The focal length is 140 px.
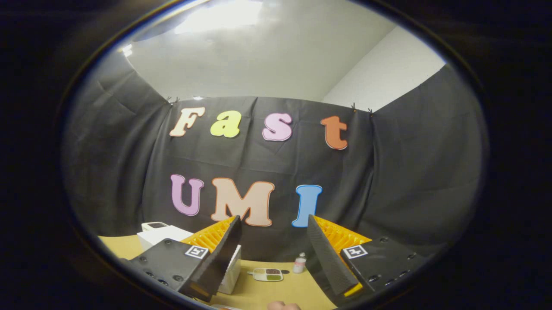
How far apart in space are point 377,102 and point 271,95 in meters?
1.844

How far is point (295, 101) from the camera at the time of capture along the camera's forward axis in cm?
96.6

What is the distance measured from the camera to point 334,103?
1739 millimetres

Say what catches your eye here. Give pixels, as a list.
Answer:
- small bottle [299,263]

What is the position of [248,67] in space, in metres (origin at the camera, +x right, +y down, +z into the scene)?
(-0.422, -1.520, 1.588)

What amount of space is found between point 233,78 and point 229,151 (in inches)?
68.51

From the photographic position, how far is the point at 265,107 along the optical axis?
945 millimetres

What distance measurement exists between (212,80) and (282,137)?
6.348ft

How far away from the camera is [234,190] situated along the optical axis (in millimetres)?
760

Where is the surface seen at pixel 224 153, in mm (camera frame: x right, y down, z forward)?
(-327, -27, 828)

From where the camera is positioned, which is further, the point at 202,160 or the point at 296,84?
the point at 296,84

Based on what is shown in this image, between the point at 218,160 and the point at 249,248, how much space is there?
66.3 centimetres

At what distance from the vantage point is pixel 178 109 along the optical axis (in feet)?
2.943

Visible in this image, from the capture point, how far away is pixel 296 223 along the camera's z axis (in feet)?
2.385

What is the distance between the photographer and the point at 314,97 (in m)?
2.237

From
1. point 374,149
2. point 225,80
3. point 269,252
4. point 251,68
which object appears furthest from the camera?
point 225,80

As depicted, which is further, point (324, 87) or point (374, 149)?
point (324, 87)

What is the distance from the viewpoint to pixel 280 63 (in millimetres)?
1504
